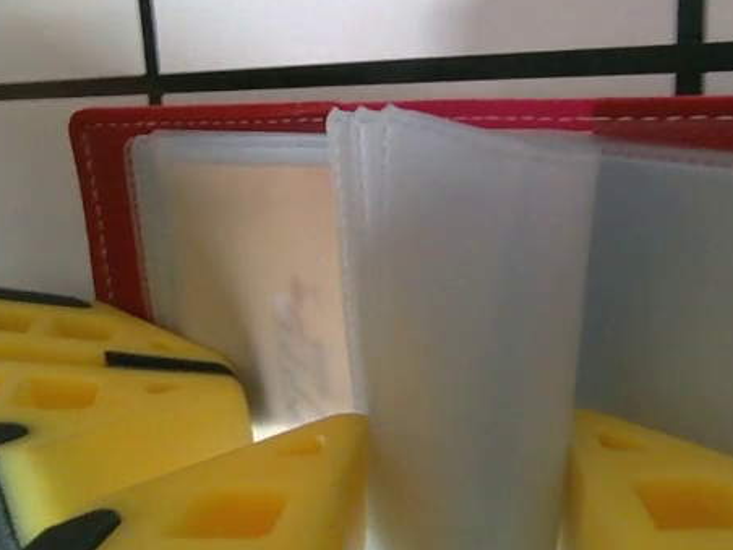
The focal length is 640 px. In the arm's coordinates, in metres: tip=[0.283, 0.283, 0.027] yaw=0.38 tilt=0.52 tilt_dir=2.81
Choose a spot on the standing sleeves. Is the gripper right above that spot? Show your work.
Standing sleeves: pixel (471, 348)
Spot straight below the gripper: (470, 431)
Error right in the picture: about 0.000 m
Error up in the picture: about 0.013 m
Picture right, in the arm's axes = (cos(yaw), sin(yaw)) = (cos(0.38), sin(0.38)) = (0.929, 0.371)
Picture up, in the arm's axes = (-sin(yaw), cos(yaw)) = (-0.371, 0.929)
Move = error right * picture right + error up * picture up = 0.000 * (0.929, 0.371) + 0.013 * (-0.371, 0.929) = (-0.005, 0.012) m
Target = tip + move = (0.283, 0.283) + (-0.005, 0.012) = (0.278, 0.295) m
Length of the move = sqrt((-0.005)^2 + 0.012^2) = 0.013 m
Lined up (within 0.02 m)? 0.013 < 0.02, so yes
